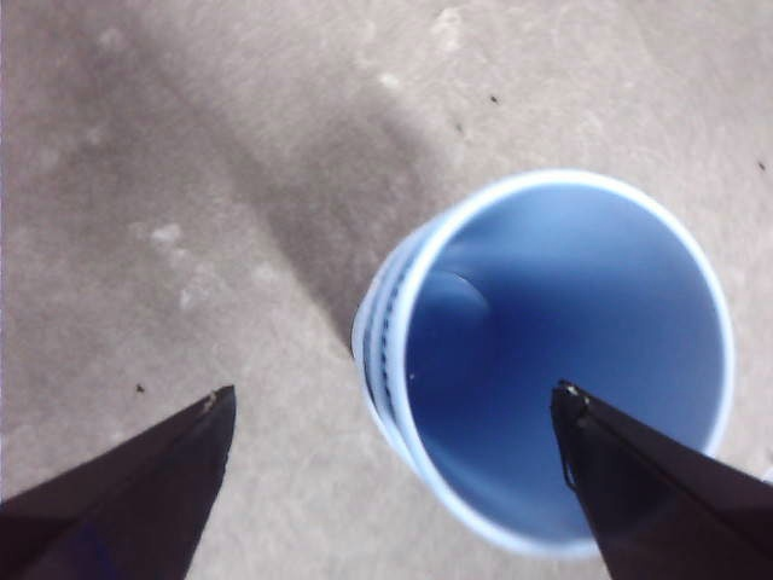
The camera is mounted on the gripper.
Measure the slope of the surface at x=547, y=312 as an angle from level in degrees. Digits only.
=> 90
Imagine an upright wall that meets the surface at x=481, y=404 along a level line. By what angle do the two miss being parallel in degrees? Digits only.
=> 5
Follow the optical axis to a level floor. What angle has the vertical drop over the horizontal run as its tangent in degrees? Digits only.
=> 78
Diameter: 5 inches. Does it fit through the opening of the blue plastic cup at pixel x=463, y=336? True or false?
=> false
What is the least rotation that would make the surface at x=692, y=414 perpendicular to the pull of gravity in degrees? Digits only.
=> 78
